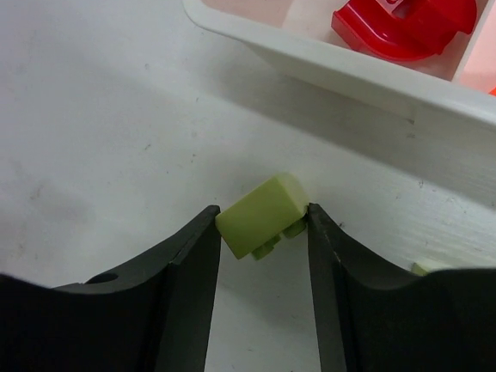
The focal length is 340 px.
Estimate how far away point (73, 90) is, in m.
0.204
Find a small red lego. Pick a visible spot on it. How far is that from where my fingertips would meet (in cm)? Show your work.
Where the fingertips would meet: at (264, 212), depth: about 14.9 cm
Small red lego: at (411, 6), depth: about 12.5 cm
Ahead = object depth - fingertip depth = 12.5 - 14.9 = -2.4 cm
Right of the fingertips: about 5.5 cm
Down from the fingertips: about -7.9 cm
Total distance = sqrt(ahead^2 + right^2 + down^2) = sqrt((-2.4)^2 + 5.5^2 + (-7.9)^2) = 9.9 cm
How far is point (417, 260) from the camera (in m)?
0.140
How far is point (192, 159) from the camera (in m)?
0.175
